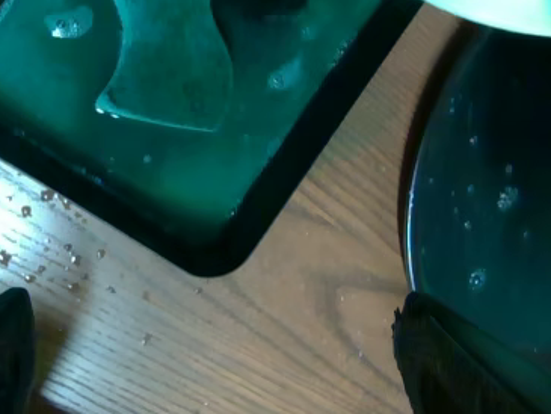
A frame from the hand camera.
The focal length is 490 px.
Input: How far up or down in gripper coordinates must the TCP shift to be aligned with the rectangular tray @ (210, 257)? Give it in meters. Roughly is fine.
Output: 0.12 meters down.
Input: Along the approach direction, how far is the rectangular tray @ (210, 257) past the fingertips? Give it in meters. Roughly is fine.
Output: 0.16 meters.
